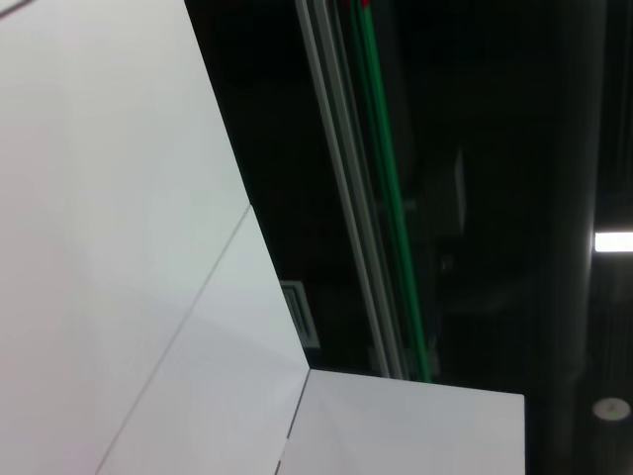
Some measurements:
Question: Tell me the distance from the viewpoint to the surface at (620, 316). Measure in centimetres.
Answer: Approx. 313.8 cm

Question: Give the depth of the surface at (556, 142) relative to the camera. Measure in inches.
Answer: Approx. 101.9 in

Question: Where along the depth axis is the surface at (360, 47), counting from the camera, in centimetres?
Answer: Approx. 234.1 cm

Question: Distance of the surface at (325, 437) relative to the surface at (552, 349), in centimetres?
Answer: Approx. 272.9 cm

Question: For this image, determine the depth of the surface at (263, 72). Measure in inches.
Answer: Approx. 99.6 in

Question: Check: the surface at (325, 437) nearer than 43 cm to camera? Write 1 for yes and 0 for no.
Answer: 0

